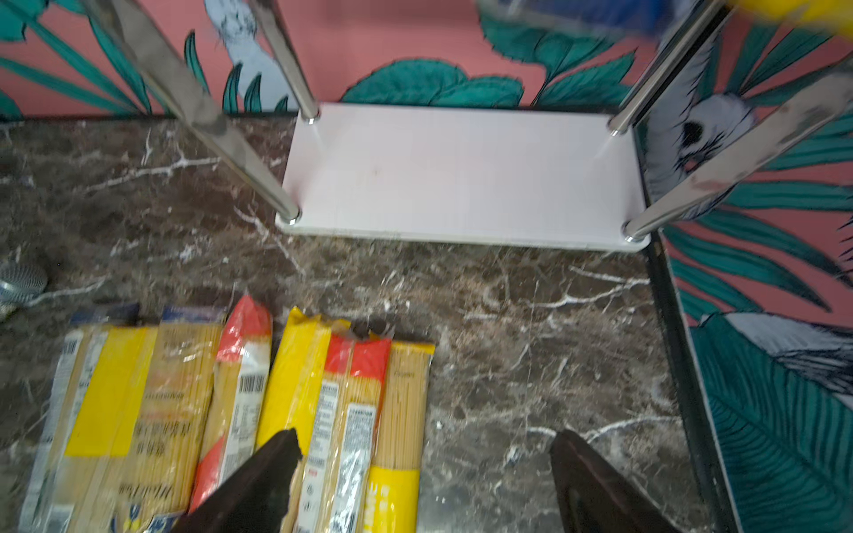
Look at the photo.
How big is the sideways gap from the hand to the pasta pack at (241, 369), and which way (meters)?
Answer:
Left by 0.217 m
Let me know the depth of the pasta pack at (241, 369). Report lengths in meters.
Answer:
0.362 m
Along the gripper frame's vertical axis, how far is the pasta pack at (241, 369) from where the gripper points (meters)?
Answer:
Down by 0.170 m
